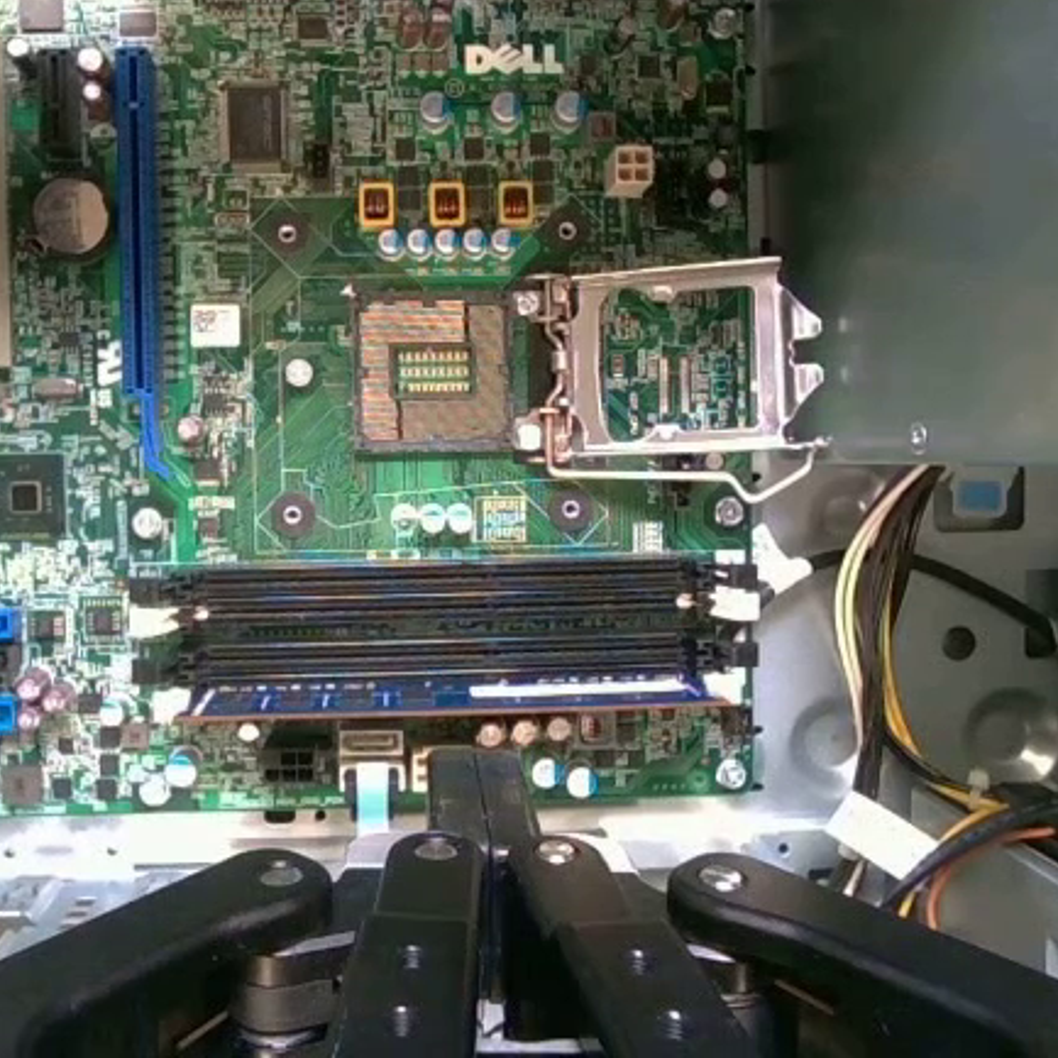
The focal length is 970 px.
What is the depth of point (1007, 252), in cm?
16.7
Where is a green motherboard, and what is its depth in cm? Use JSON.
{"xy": [306, 252], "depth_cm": 25.8}
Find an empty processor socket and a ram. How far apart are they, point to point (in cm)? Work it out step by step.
Empty processor socket: pixel (416, 362), depth ~ 25.9 cm
Ram: pixel (453, 685), depth ~ 24.7 cm
Gap in the image plane ~ 8.4 cm
Depth gap = 25.9 - 24.7 = 1.2 cm
Straight-line distance = sqrt(gap in the image plane**2 + depth gap**2) = sqrt(8.4**2 + 1.2**2) = 8.5 cm
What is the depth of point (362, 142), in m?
0.26
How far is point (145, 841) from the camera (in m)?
0.27
